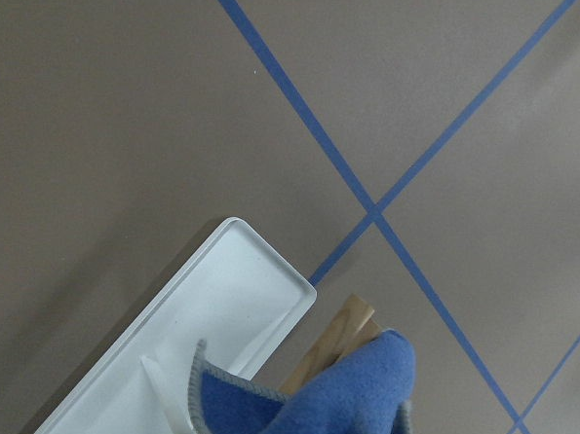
Say the depth of the point at <15, 392>. [meters]
Around 0.287m.

How far back from the towel seen at <333, 408> is the point at <93, 422> along the optical axis, in meters?
Around 0.132m.

Depth estimate for the point at <0, 135>, please. [meters]
Around 0.254m.

Tell me the distance from the viewpoint to the point at <230, 217>. [meters]
Around 0.331m.

Which is farther out, the point at <551, 111> or the point at <371, 198>?
The point at <551, 111>.

Tell me the distance from the viewpoint to the point at <249, 375>. [meters]
Around 0.363m.

how far is it the point at <249, 375> to the towel seen at <333, 408>
[meters]
Around 0.196m.

